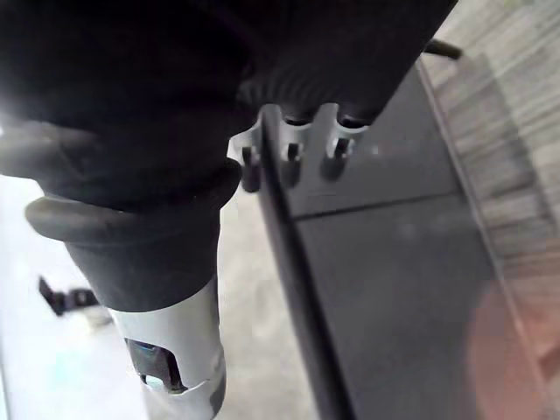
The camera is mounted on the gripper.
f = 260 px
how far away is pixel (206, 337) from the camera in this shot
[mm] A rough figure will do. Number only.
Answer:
80
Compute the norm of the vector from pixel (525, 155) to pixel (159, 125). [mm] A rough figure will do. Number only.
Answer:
707
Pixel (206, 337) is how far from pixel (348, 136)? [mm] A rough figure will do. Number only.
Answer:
109
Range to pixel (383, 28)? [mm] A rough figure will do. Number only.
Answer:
61
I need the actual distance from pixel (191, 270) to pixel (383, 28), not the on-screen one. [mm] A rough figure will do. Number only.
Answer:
75
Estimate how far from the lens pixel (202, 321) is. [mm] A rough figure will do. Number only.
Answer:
77
